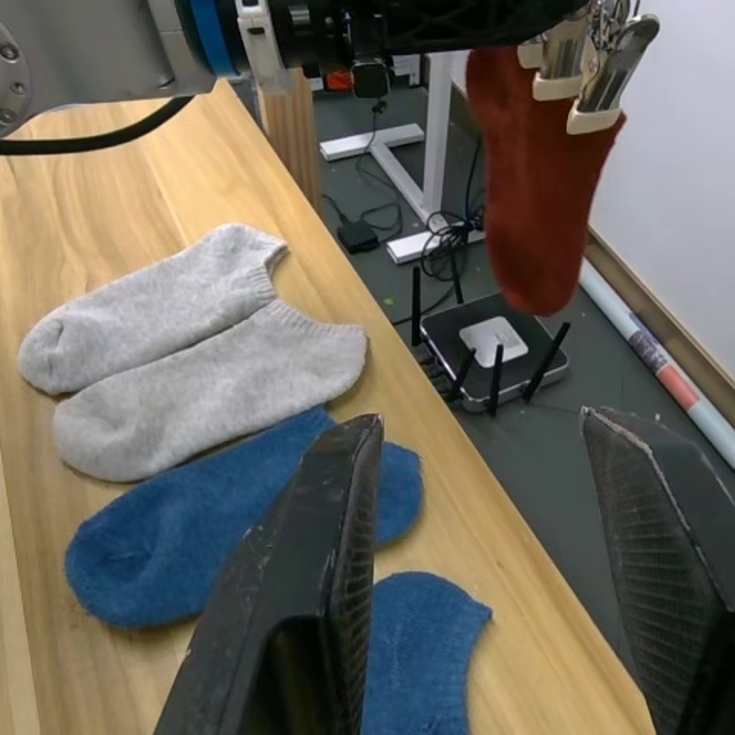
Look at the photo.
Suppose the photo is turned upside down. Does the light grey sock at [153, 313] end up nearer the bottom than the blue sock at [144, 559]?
yes
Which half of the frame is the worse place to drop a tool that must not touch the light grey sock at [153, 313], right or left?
left
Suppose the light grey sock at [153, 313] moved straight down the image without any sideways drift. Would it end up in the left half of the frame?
yes
